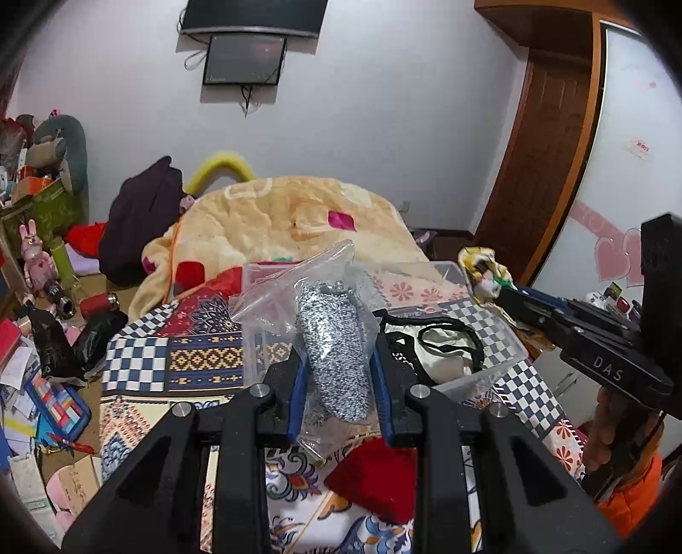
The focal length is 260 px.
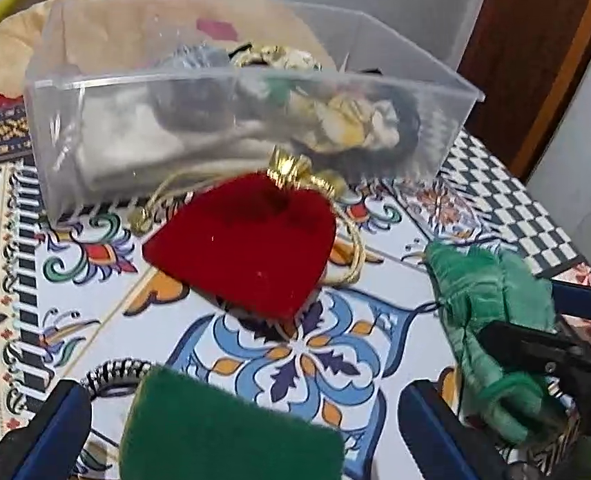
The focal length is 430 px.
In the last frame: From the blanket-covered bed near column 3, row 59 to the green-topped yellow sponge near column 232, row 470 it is 736 mm.
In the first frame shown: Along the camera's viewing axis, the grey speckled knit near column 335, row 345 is 102 mm out.
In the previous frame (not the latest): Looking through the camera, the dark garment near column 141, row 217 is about 559 mm away.
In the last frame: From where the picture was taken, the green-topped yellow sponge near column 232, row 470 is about 98 mm away.
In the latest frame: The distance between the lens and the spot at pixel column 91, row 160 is 177 mm.
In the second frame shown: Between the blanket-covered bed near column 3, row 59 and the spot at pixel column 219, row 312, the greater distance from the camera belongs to the blanket-covered bed near column 3, row 59.
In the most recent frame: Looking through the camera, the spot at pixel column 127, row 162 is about 188 mm away.
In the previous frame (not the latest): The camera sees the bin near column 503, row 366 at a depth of 192 mm.
